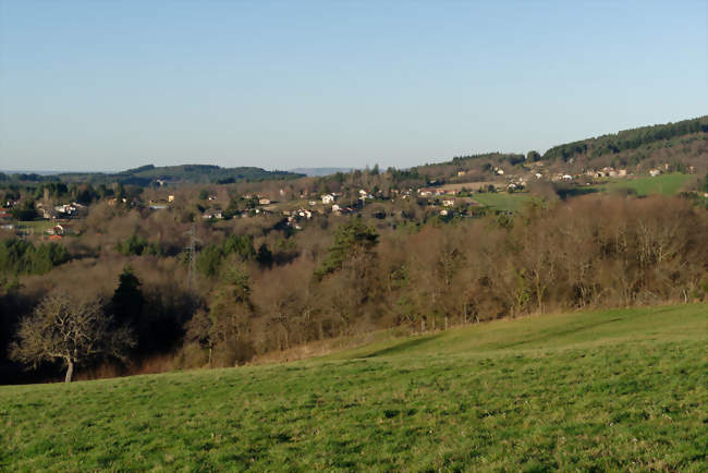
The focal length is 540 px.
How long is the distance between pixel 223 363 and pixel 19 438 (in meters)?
35.4

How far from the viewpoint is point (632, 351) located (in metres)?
18.7

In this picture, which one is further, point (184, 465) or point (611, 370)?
point (611, 370)

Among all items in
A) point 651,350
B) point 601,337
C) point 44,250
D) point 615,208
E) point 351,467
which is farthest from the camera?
point 44,250

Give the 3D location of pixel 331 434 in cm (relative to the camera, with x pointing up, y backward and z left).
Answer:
(-408, -1119, 46)

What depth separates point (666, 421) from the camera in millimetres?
10242

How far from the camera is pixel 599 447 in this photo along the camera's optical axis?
902 centimetres

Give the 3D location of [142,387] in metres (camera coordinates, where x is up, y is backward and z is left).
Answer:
(-5.42, -19.48, 7.61)

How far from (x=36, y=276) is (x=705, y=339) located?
2660 inches

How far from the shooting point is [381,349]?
116 feet

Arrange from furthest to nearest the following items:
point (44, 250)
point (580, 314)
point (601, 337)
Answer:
1. point (44, 250)
2. point (580, 314)
3. point (601, 337)

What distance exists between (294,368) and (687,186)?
233 feet

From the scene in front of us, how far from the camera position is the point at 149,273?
67.7 m

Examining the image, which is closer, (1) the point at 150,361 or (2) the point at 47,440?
(2) the point at 47,440

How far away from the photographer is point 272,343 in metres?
51.8

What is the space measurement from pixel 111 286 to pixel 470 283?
38.4 metres

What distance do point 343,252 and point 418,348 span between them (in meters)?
23.9

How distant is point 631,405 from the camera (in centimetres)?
1154

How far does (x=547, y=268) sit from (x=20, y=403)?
41674 millimetres

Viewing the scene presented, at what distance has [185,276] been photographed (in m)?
72.6

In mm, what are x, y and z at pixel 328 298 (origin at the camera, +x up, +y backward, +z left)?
(-5952, -52438, 2476)

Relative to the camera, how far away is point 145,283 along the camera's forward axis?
62.2 metres

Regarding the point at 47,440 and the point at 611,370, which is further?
the point at 611,370
